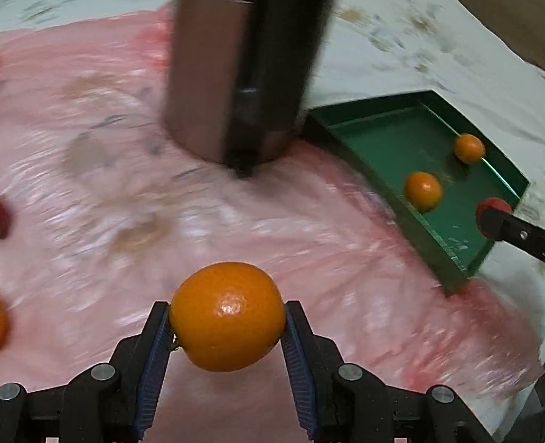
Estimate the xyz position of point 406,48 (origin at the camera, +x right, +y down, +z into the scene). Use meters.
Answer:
(0.305, -0.371, 0.593)

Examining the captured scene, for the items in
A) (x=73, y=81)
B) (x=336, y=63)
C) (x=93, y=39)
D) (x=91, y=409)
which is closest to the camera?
(x=91, y=409)

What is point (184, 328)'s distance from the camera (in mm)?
95

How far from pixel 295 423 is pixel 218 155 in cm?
22.3

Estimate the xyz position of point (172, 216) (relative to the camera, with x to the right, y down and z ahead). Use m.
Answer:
(-0.072, -0.004, 0.229)

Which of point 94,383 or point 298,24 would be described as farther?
point 298,24

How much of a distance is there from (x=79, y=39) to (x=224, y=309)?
0.439 metres

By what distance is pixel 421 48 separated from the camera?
60.6 cm

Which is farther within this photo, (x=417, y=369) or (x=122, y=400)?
(x=417, y=369)

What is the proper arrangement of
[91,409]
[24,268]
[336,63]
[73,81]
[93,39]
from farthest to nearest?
1. [336,63]
2. [93,39]
3. [73,81]
4. [24,268]
5. [91,409]

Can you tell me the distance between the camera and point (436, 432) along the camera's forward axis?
0.054m

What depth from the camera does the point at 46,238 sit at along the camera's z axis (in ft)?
0.618

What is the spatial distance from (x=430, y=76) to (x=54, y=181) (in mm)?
636

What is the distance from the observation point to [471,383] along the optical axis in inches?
7.35

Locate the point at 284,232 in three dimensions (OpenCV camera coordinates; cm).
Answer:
(0.9, 0.8, 24.3)

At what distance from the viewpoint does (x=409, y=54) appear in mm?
577

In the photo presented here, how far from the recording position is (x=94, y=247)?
0.196 metres

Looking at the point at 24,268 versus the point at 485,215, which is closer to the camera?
the point at 24,268

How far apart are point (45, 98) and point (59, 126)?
63 millimetres

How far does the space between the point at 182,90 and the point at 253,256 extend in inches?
6.01

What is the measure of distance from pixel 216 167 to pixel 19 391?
9.74 inches

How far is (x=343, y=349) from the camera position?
7.31 inches

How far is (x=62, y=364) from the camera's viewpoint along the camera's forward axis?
14.4 centimetres
